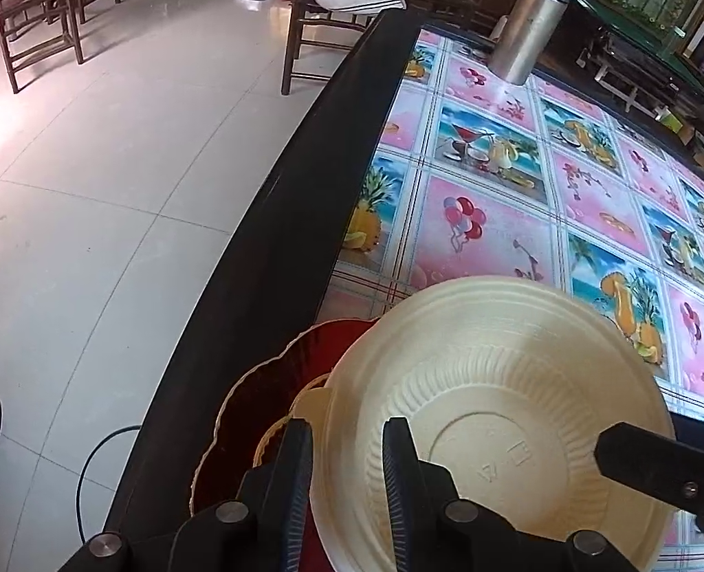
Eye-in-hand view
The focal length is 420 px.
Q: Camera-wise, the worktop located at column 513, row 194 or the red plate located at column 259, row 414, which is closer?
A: The red plate.
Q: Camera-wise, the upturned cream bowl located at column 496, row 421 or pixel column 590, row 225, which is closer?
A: The upturned cream bowl located at column 496, row 421.
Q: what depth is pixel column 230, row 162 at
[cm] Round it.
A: 141 centimetres.
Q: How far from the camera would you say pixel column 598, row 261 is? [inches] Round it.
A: 14 inches.
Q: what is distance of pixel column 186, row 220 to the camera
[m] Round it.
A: 1.24 metres.
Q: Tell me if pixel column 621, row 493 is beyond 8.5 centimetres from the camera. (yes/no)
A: Yes.
